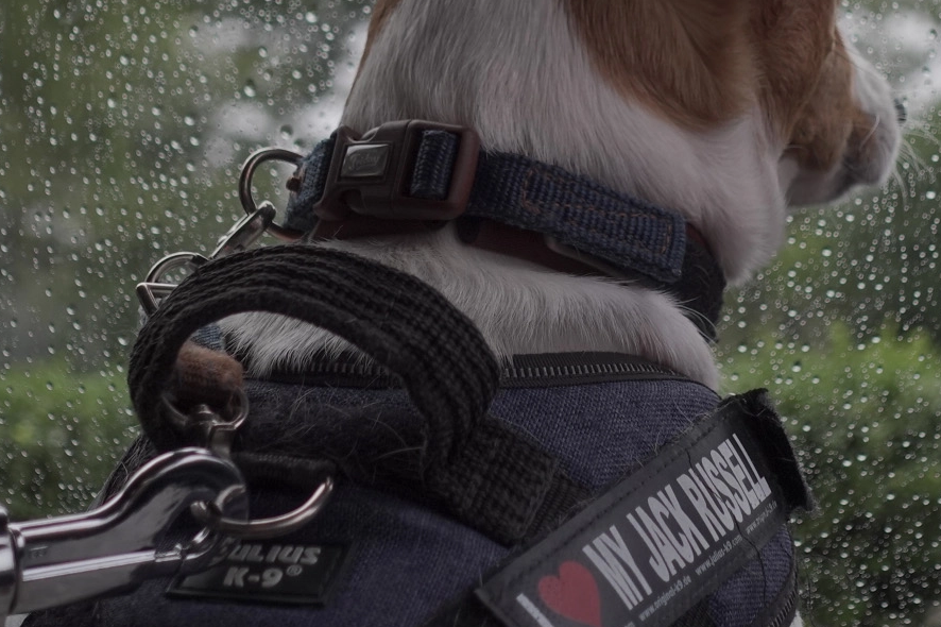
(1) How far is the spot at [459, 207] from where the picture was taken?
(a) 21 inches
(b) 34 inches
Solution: a
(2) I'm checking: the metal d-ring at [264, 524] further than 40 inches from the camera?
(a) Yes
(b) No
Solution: b
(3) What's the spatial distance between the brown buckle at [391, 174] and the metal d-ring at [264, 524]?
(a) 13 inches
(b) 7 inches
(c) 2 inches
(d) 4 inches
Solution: d
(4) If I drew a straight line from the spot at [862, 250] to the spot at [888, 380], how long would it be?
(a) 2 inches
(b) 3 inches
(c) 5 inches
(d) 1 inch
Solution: a
